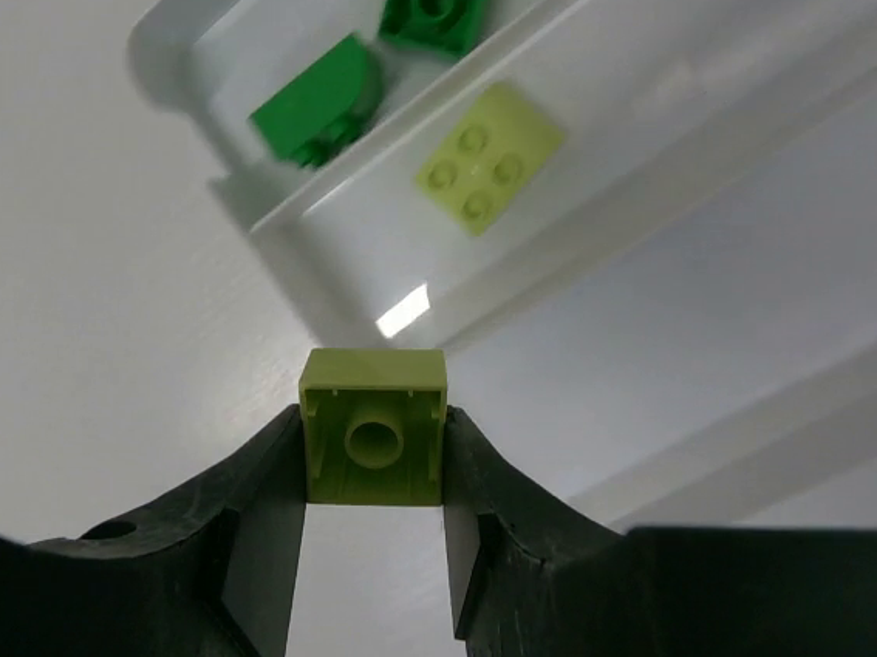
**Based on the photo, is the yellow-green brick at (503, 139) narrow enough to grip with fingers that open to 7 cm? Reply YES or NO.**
YES

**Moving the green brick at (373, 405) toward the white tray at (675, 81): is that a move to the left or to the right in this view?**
right

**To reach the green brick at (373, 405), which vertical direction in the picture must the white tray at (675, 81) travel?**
down

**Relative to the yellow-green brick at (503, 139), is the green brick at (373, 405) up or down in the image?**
down

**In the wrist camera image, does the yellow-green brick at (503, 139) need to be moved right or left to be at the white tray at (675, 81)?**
right

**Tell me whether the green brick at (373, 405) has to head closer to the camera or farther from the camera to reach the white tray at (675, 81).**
farther

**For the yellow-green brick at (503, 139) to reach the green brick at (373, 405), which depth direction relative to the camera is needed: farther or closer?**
closer

